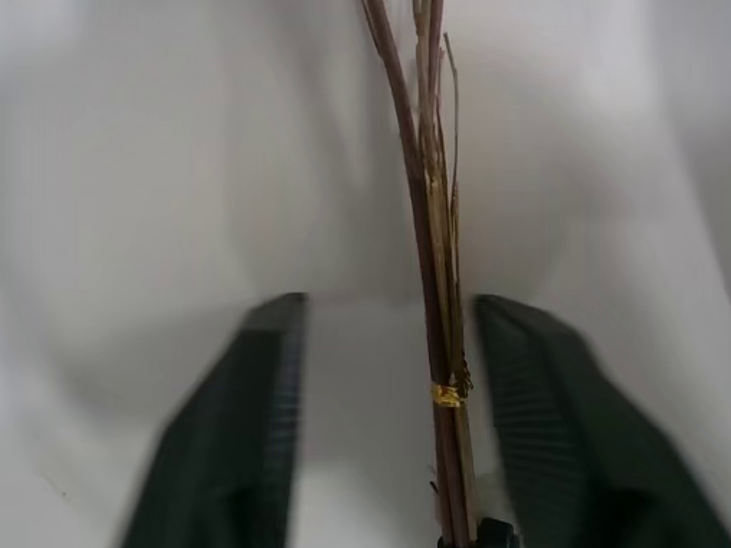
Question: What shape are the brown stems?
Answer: Long, thin and mostly straight

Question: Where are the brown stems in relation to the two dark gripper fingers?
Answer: The brown stems are between the two dark gripper fingers.

Question: Does the thin stems @ (430, 282) fall at a range of less than 20 cm from the camera?
Answer: Yes.

Question: How far back from the lens is the point at (38, 291)? Round it.
Answer: 10 cm.

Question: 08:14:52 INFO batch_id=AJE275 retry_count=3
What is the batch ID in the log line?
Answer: AJE275

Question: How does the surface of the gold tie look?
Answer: The gold tie looks shiny and metallic.

